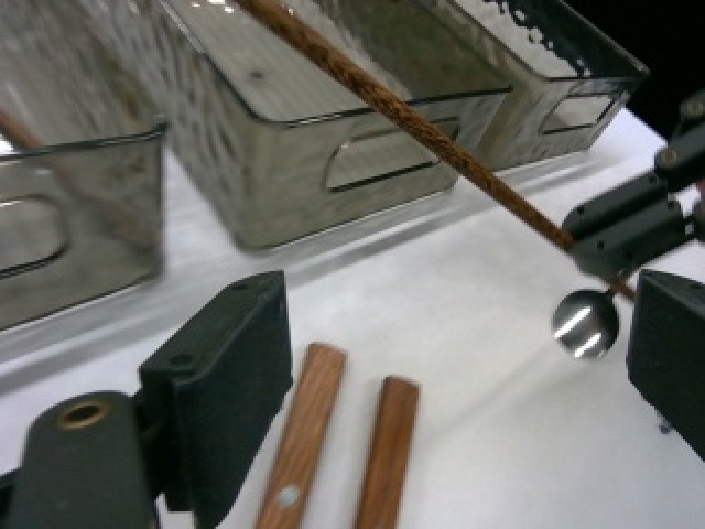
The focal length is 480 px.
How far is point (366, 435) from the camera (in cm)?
19.2
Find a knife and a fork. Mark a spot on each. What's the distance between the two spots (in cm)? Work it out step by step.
Knife: at (300, 430), depth ≈ 17.3 cm
Fork: at (388, 448), depth ≈ 18.0 cm
Gap in the image plane ≈ 3.3 cm
Depth gap = 18.0 − 17.3 = 0.7 cm
Distance = √(gap in the image plane² + depth gap²) = √(3.3² + 0.7²) = 3.4 cm
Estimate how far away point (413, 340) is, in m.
0.23
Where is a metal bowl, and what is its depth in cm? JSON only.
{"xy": [587, 322], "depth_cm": 27.9}
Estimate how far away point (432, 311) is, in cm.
24.4
